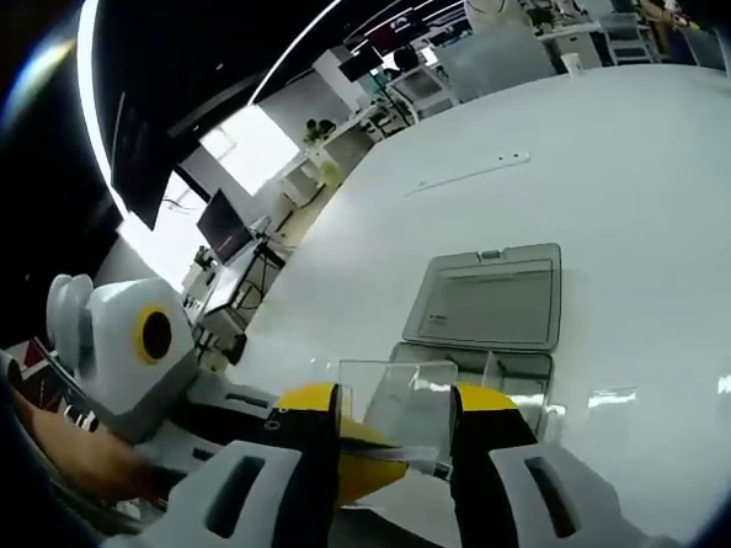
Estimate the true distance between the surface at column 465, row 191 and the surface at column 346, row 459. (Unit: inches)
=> 18.5
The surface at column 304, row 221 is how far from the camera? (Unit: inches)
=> 157.0
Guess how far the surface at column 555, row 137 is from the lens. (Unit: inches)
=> 14.1
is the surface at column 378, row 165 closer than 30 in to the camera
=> no
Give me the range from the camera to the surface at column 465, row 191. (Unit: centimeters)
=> 44.6
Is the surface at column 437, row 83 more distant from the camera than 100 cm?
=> yes
